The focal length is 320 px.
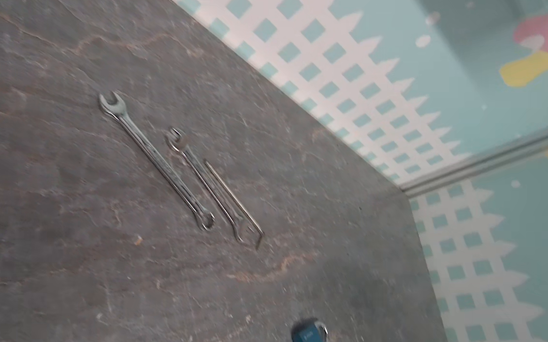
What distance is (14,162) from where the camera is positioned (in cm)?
20.8

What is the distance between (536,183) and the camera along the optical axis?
0.806 meters

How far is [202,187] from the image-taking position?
35.1cm

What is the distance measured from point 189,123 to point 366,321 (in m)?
0.381

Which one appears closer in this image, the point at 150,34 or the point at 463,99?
the point at 150,34

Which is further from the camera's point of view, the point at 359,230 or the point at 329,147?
the point at 329,147

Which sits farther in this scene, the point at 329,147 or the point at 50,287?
the point at 329,147

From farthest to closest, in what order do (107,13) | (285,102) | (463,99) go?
(463,99) > (285,102) > (107,13)

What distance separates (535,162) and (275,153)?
63.2cm

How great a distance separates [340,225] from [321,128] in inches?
7.39

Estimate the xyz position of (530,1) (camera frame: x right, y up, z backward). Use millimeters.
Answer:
(367, 232, -579)

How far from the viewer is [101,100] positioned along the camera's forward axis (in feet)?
0.934

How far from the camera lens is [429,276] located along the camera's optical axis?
0.804 meters

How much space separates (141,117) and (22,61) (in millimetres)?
114

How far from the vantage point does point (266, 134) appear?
1.645 ft

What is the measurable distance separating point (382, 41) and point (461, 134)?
0.332 m

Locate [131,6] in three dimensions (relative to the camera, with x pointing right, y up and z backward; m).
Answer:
(-0.174, 0.188, -0.373)

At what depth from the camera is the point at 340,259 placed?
0.528 meters

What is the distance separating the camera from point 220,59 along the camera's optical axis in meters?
0.480

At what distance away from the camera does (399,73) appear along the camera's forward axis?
2.143 feet

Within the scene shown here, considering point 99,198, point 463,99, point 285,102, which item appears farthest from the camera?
point 463,99

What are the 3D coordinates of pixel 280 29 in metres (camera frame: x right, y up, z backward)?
(0.005, 0.215, -0.552)

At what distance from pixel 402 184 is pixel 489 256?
9.35 inches
